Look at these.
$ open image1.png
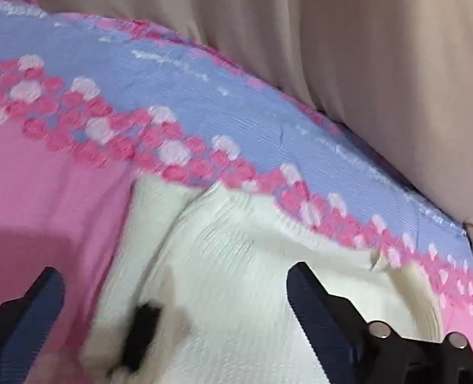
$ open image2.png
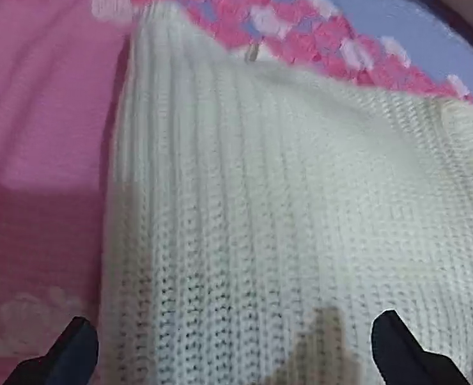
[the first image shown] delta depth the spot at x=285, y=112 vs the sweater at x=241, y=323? ~287 mm.
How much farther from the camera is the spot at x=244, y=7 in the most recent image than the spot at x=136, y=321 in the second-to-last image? 100 mm.
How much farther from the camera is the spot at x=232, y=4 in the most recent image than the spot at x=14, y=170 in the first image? 71 mm.
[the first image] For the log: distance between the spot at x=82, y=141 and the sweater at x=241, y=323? ~248 mm.
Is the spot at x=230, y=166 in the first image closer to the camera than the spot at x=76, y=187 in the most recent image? Nope.
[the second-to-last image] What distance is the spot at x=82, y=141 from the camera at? ~301 mm.
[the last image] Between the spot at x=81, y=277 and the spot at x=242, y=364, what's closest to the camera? The spot at x=242, y=364.
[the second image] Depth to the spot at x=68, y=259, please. ~176 mm.
